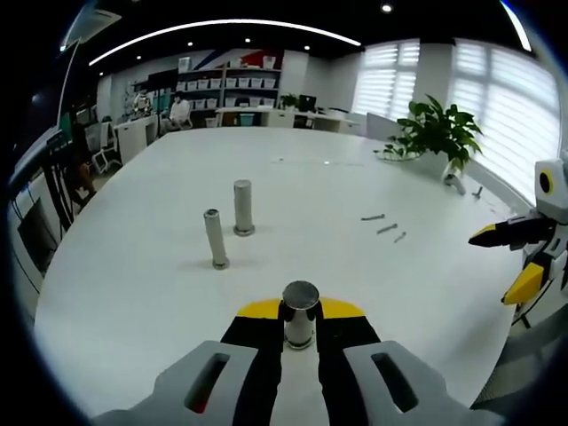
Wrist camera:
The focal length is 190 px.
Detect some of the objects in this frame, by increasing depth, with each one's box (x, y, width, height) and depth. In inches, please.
white window blind: [352, 41, 68, 79], 95.8 in
black monitor: [298, 95, 19, 17], 122.0 in
white storage bin: [198, 79, 11, 11], 135.1 in
white storage bin: [263, 56, 13, 13], 138.9 in
white storage bin: [225, 77, 12, 11], 142.5 in
white storage bin: [250, 78, 13, 11], 149.2 in
white storage bin: [207, 99, 10, 10], 149.9 in
white storage bin: [264, 78, 12, 11], 152.6 in

